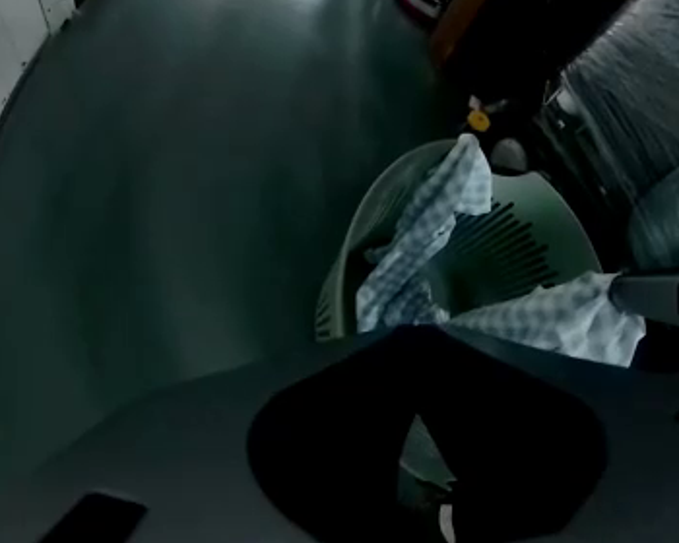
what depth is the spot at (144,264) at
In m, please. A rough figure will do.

The depth of the spot at (144,264) is 0.47 m.

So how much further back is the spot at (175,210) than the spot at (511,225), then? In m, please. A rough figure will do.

The distance from the camera to the spot at (175,210) exceeds that to the spot at (511,225) by 0.12 m.

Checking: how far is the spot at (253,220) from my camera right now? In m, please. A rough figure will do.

The distance between the lens and the spot at (253,220) is 0.53 m.

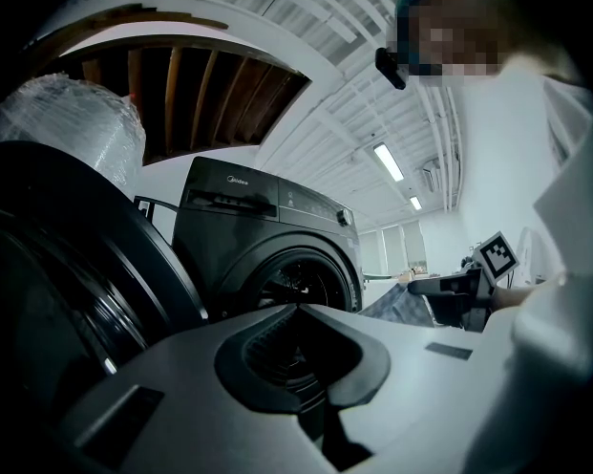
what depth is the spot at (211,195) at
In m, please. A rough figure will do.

The depth of the spot at (211,195) is 0.25 m.

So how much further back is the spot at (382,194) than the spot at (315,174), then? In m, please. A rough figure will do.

The distance from the camera to the spot at (382,194) exceeds that to the spot at (315,174) by 0.66 m.

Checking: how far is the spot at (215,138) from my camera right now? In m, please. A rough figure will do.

The distance between the lens and the spot at (215,138) is 1.52 m.

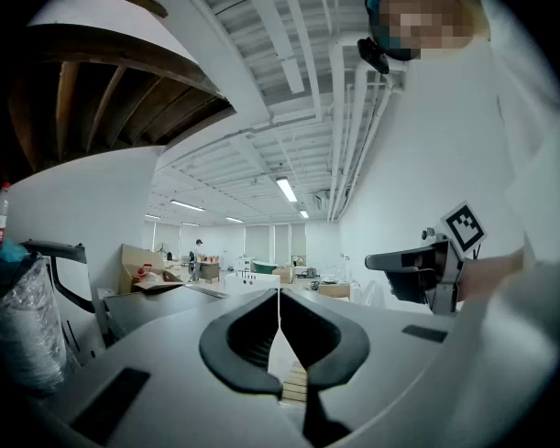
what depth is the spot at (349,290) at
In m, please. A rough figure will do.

The depth of the spot at (349,290) is 2.43 m.

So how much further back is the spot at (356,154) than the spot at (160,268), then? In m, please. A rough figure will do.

The distance from the camera to the spot at (356,154) exceeds that to the spot at (160,268) by 0.52 m.

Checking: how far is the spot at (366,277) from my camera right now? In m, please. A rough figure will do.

The distance between the lens and the spot at (366,277) is 2.00 m.

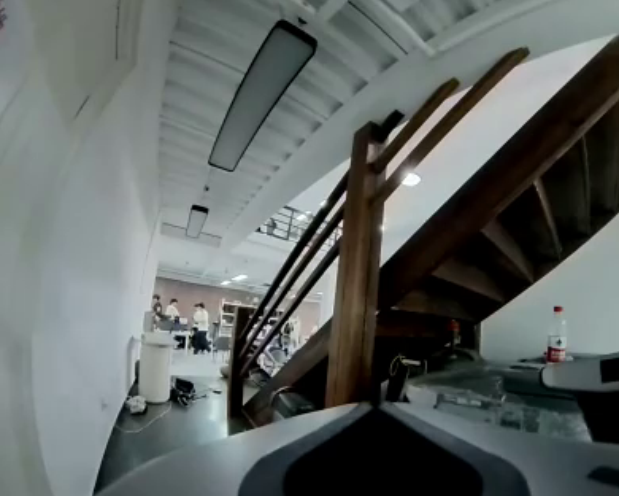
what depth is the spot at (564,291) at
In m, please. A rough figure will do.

The depth of the spot at (564,291) is 1.09 m.

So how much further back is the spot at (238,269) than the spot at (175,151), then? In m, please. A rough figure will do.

The distance from the camera to the spot at (238,269) exceeds that to the spot at (175,151) by 3.64 m.

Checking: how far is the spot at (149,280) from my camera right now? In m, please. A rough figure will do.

The distance between the lens and the spot at (149,280) is 3.85 m.

